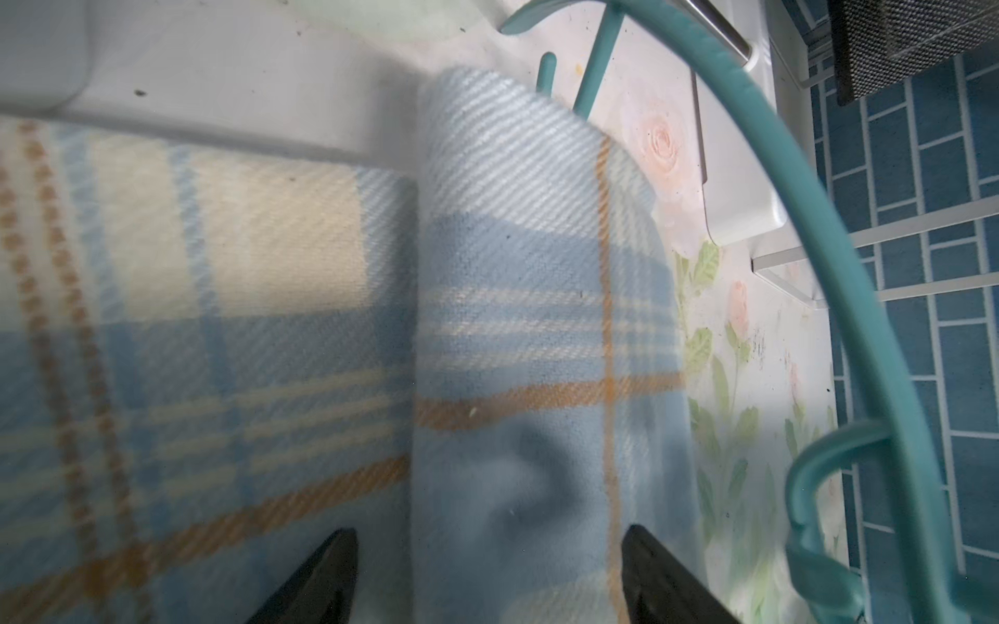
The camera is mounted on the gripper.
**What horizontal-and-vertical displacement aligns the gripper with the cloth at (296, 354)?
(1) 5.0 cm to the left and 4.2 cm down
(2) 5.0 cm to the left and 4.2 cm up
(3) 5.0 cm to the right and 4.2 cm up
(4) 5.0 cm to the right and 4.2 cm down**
(2)

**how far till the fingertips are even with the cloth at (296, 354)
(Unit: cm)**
1.6 cm

